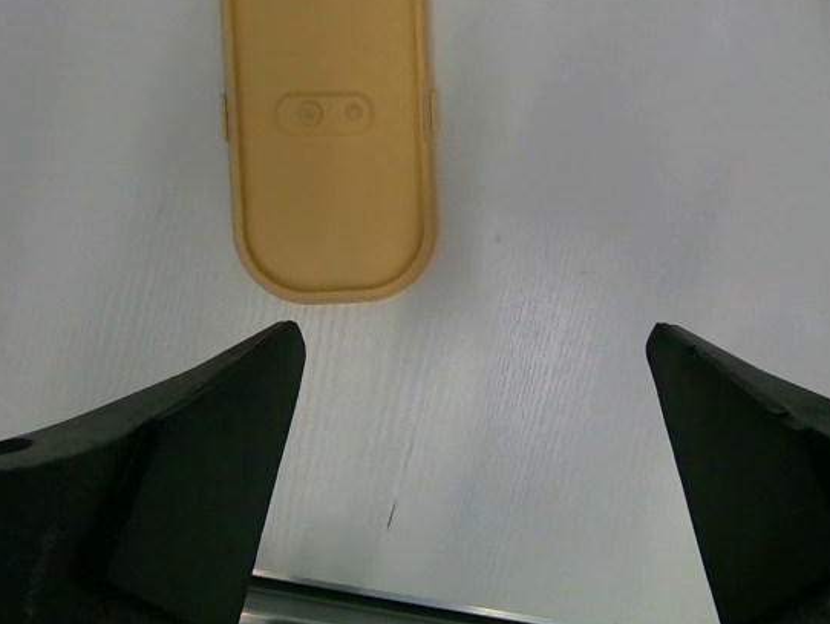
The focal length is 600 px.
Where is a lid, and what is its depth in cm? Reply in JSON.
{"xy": [330, 98], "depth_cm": 29.3}
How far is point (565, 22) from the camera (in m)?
0.308
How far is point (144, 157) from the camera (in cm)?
29.3
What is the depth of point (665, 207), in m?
0.317
